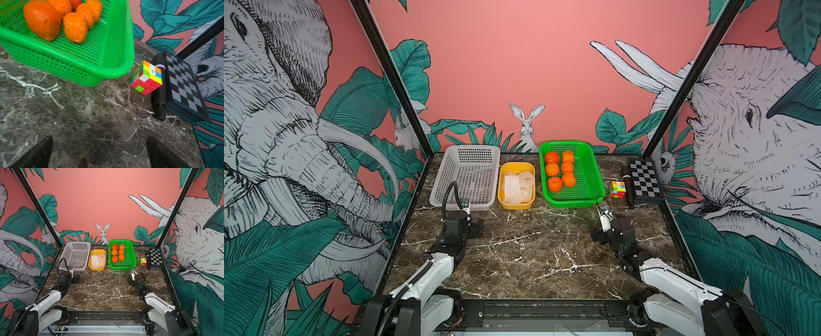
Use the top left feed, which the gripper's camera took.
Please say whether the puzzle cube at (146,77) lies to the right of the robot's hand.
Yes
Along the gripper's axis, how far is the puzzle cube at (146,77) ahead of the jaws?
Around 156 mm forward.
